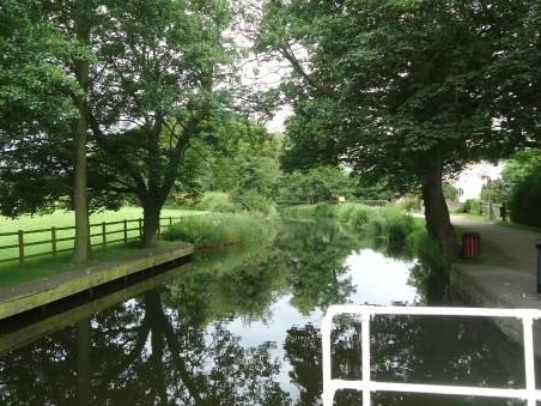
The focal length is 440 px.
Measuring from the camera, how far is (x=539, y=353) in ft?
21.4

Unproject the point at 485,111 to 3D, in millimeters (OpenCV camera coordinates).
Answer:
(4620, -1961, 9725)

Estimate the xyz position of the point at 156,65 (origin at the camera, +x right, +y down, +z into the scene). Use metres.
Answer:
(-3.57, -4.29, 13.72)

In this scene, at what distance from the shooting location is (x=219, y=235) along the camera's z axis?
23472mm

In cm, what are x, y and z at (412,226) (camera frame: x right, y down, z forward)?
(704, 119, 2240)

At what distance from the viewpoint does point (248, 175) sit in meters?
38.4

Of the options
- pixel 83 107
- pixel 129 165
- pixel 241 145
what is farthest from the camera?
pixel 241 145

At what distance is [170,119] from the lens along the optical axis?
690 inches

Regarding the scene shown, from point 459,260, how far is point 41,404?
11.0m

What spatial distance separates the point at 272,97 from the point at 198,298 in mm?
6778

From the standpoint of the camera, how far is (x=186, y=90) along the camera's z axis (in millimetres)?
13561

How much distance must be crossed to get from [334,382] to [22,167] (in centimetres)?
1316

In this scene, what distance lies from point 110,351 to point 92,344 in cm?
59

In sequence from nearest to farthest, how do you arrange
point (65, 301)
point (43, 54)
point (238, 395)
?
point (238, 395), point (43, 54), point (65, 301)

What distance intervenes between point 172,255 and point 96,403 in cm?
1167

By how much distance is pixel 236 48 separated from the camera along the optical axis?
1435 centimetres

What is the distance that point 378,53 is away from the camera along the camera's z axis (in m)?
10.4

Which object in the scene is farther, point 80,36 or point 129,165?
point 129,165

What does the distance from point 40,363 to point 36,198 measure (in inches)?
322

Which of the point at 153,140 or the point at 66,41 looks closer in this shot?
the point at 66,41

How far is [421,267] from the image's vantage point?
52.0ft

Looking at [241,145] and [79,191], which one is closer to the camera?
[79,191]

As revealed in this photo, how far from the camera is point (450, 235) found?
13800mm
